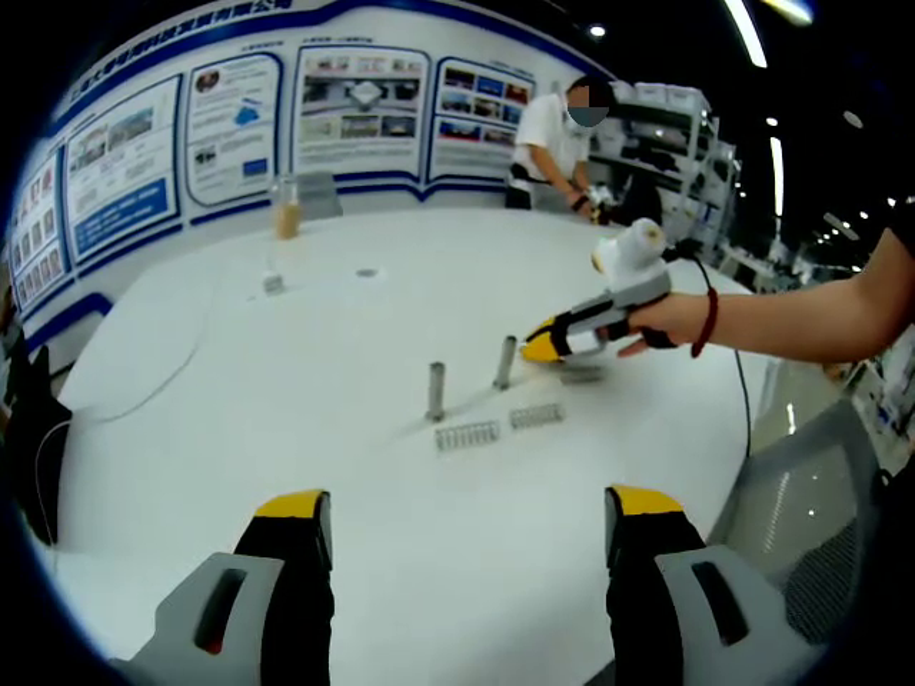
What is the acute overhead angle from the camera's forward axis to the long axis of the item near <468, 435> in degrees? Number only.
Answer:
72
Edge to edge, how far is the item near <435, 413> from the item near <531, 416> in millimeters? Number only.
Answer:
62
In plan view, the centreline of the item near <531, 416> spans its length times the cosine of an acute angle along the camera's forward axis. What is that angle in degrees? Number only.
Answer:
71
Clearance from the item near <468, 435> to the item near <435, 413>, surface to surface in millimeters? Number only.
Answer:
10
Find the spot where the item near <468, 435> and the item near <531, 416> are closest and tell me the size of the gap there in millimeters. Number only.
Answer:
14
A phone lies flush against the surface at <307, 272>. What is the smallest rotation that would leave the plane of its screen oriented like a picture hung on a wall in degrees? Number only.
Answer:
90
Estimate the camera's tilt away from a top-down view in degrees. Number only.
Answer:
55
